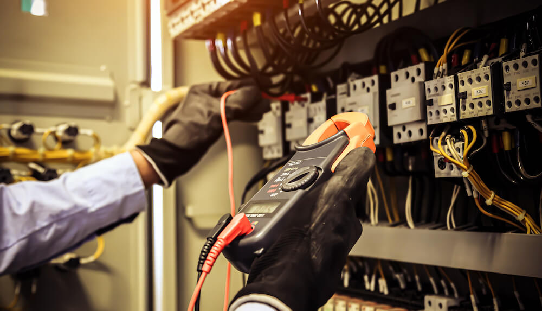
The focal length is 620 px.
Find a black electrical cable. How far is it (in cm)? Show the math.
Pixel: (217, 61)
Opposite edges: (205, 40), (228, 79)
Apparent size = √((228 - 205)² + (79 - 40)²) = 45 px
Physical size ≈ 8.4 cm
Depth = focal length · physical size / apparent size = 620 · 8.4 / 45 = 115.7 cm
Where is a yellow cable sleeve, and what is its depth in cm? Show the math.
Pixel: (155, 115)
Opposite edges: (123, 150), (181, 86)
Apparent size = √((181 - 123)² + (150 - 86)²) = 86 px
Physical size ≈ 16.2 cm
Depth = focal length · physical size / apparent size = 620 · 16.2 / 86 = 116.8 cm
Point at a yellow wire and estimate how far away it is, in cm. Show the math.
Pixel: (383, 195)
Opposite edges: (375, 165), (391, 223)
Apparent size = √((391 - 375)² + (223 - 165)²) = 60 px
Physical size ≈ 9.9 cm
Depth = focal length · physical size / apparent size = 620 · 9.9 / 60 = 102.3 cm
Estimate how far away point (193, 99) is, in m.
1.066
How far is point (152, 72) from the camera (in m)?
1.222
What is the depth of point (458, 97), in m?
0.814
